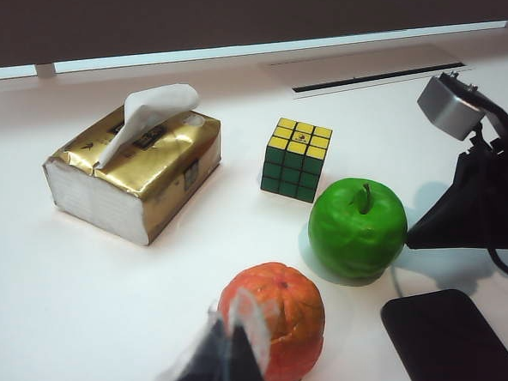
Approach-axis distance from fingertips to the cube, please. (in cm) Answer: Around 28.3 centimetres forward.
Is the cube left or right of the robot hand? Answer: I'm going with right.
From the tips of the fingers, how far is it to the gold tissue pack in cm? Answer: Roughly 23.3 centimetres.
